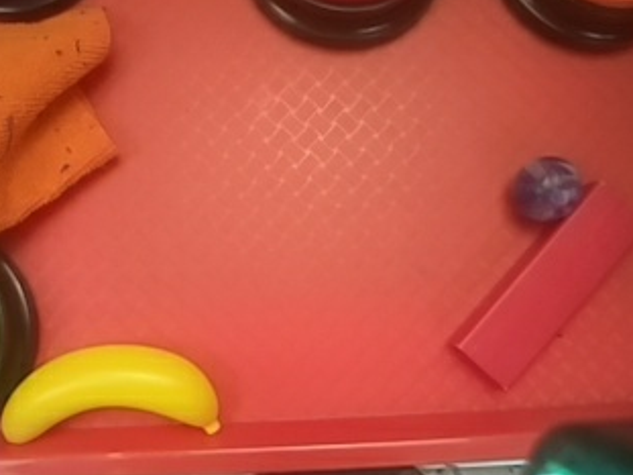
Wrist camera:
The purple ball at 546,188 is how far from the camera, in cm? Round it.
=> around 27 centimeters
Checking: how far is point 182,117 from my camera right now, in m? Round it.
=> around 0.29 meters
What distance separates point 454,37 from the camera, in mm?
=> around 299 millimeters
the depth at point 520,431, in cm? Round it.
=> around 27 centimeters
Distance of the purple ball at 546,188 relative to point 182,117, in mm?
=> around 151 millimeters
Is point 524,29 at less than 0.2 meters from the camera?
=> no
